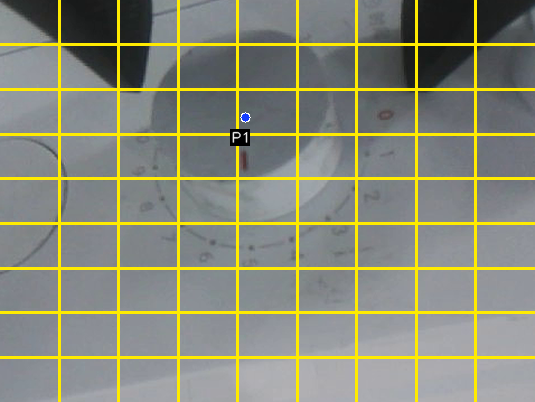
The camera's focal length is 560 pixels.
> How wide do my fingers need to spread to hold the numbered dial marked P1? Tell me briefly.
Edge to edge, the numbered dial marked P1 spans 3.5 cm.
